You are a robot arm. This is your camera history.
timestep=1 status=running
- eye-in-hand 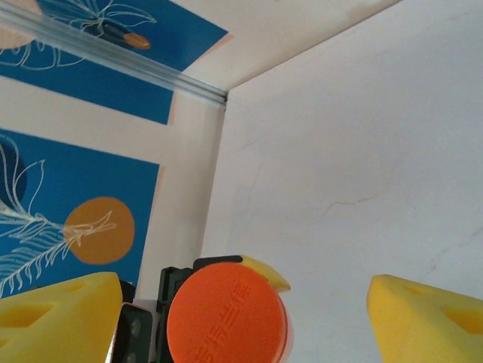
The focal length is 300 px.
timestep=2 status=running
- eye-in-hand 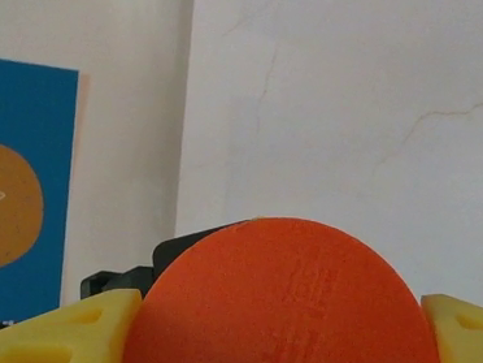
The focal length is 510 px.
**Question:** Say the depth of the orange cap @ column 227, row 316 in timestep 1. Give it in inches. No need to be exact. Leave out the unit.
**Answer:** 5

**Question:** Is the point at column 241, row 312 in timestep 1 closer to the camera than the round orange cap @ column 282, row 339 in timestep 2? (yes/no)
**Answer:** No.

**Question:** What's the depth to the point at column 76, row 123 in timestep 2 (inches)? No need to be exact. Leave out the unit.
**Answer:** 28

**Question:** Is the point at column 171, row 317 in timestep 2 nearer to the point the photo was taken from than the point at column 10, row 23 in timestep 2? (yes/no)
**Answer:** Yes.

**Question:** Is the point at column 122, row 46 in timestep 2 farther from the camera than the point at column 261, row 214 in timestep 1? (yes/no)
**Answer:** Yes.

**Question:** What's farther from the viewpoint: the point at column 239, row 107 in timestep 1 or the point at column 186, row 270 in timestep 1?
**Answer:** point at column 239, row 107 in timestep 1

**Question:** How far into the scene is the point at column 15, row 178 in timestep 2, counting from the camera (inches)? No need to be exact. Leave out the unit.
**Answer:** 27

